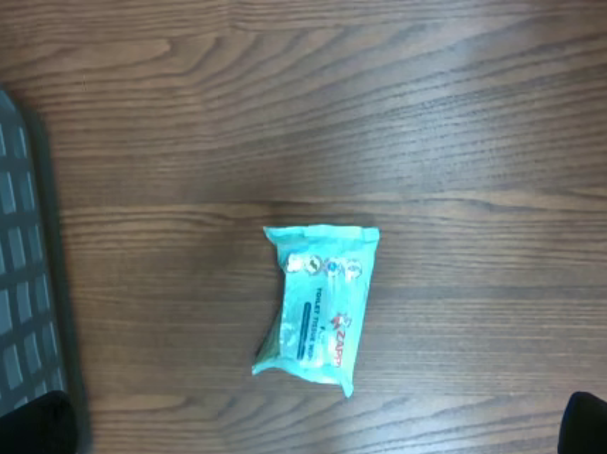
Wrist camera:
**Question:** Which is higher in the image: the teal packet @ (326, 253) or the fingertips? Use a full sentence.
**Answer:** In the image, the teal packet @ (326, 253) appears higher than the fingertips.

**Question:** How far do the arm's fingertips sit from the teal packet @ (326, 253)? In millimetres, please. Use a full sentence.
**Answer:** The gap between the jaw tips and the teal packet is about 250 millimetres.

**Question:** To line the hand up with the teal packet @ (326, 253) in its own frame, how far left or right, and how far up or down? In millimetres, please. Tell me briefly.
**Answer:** You'd move 11 millimetres right and 77 millimetres down.

